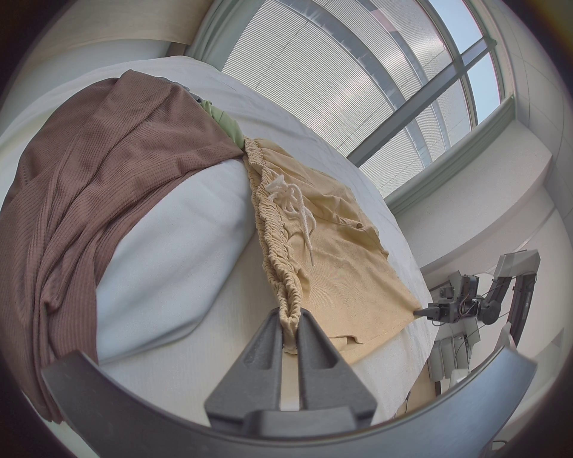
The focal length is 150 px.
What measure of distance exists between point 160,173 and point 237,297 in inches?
5.45

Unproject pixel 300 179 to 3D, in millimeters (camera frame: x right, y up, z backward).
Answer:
(24, 85, -254)

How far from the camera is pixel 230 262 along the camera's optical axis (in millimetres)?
152

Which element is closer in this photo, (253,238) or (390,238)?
(253,238)

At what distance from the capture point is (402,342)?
27.8 centimetres

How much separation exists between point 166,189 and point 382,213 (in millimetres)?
1004

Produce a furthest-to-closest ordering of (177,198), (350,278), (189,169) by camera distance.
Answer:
(350,278) → (189,169) → (177,198)

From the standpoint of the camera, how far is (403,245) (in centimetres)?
83.9

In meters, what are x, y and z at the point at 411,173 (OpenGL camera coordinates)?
(1.456, 0.654, -1.446)

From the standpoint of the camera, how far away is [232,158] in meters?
0.203

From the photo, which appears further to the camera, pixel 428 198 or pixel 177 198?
pixel 428 198

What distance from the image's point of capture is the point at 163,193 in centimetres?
10.6

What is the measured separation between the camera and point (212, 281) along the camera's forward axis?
0.129 m

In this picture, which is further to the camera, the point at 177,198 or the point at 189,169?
the point at 189,169

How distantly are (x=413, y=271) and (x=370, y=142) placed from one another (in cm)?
118.3

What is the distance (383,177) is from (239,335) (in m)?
1.894

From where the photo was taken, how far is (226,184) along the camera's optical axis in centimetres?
16.7

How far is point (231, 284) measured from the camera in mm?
148

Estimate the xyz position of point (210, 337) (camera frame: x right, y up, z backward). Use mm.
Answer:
(-66, -93, -109)

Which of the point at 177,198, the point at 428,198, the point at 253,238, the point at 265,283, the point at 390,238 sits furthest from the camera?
the point at 428,198

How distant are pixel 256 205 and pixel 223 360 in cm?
14.5

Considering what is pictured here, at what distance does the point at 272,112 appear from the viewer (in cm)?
59.1

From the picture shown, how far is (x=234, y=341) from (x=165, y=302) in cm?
7.0
